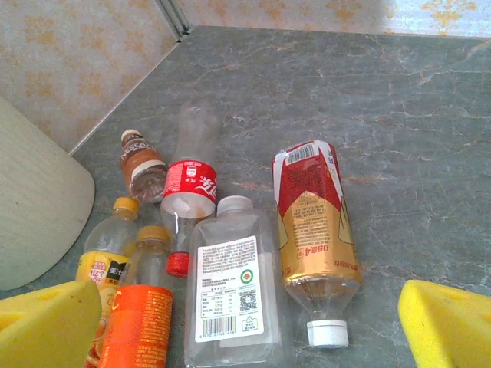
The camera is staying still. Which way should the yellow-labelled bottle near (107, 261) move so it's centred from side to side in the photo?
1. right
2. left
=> 1. right
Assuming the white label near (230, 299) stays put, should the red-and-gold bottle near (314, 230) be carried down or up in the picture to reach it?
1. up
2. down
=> 2. down
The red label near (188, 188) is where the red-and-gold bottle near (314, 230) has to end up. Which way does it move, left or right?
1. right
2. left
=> 2. left
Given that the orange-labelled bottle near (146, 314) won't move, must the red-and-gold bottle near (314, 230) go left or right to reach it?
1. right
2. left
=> 2. left
